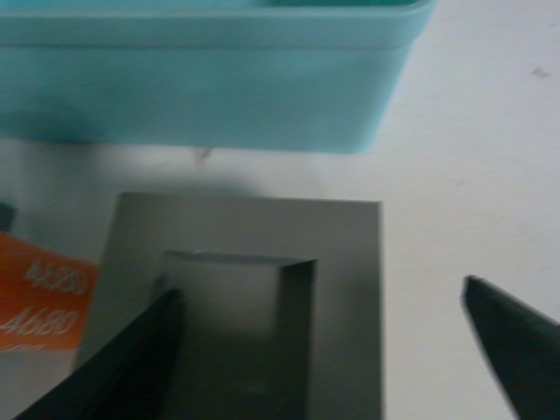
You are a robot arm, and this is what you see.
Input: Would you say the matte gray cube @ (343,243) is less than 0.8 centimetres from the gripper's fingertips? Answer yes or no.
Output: No.
